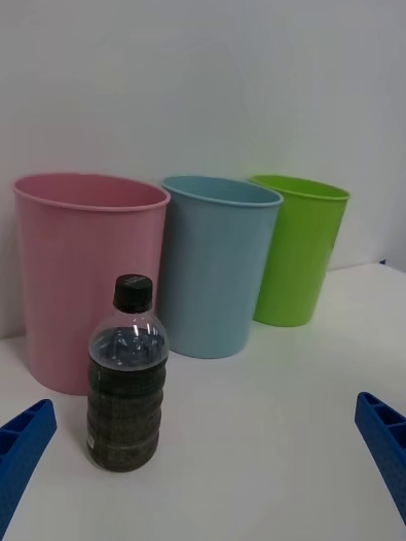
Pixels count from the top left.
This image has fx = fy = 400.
> closest to cam between the spot at pixel [256, 166] and the spot at pixel [22, 225]?
The spot at pixel [22, 225]
> Determine whether the spot at pixel [110, 444] or the spot at pixel [392, 75] is closer to the camera.
The spot at pixel [110, 444]
> Do you think the spot at pixel [100, 35] or the spot at pixel [356, 180] is closer to the camera?
The spot at pixel [100, 35]
